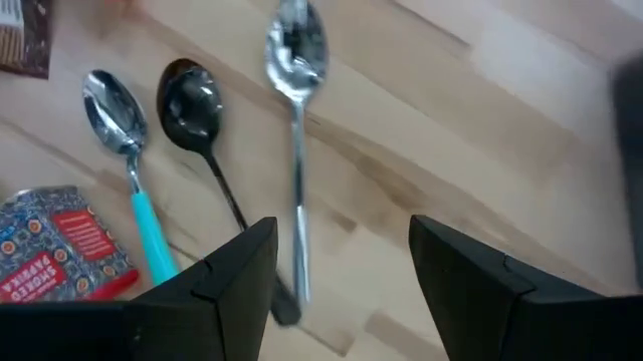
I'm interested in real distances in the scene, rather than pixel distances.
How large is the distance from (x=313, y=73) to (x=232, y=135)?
0.07 meters

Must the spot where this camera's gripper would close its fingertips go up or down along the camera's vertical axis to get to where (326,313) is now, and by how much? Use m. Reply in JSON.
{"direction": "down", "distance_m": 0.077}

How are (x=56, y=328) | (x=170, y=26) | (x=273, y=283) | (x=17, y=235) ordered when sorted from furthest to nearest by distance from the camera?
(x=170, y=26) > (x=17, y=235) > (x=273, y=283) > (x=56, y=328)

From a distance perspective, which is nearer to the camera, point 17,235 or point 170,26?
point 17,235

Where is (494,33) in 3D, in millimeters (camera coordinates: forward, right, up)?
(220, 118, 99)

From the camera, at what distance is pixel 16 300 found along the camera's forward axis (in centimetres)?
19.4

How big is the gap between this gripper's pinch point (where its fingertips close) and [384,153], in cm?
12.8

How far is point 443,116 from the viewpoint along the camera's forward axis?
0.736 ft

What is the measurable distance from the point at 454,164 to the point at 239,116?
153 millimetres

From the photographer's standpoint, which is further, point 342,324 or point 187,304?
point 342,324

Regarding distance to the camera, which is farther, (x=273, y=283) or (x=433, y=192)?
(x=433, y=192)

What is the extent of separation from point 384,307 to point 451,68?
0.17 metres

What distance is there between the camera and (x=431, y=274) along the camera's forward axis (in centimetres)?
9.8

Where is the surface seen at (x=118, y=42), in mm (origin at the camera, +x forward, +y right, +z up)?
(230, -143, 97)

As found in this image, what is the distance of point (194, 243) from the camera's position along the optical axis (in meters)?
0.23

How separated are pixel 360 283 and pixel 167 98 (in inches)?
7.19

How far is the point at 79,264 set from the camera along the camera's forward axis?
0.20 m

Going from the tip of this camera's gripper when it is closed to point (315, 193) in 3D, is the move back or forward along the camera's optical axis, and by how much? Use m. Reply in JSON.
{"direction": "forward", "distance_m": 0.120}

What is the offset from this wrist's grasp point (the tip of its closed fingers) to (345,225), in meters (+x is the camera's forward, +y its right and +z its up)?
(0.121, 0.007, -0.014)

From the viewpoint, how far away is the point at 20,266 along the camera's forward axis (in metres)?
0.19

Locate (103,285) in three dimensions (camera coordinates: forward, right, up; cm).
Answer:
(19.6, -13.1, -6.4)

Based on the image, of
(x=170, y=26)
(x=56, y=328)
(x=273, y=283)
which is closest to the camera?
(x=56, y=328)

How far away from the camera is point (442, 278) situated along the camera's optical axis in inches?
3.58

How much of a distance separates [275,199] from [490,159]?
0.496 ft

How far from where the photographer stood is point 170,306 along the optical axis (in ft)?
0.14

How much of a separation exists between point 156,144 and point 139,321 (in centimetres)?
22.1

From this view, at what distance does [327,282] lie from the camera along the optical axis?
23.2 centimetres
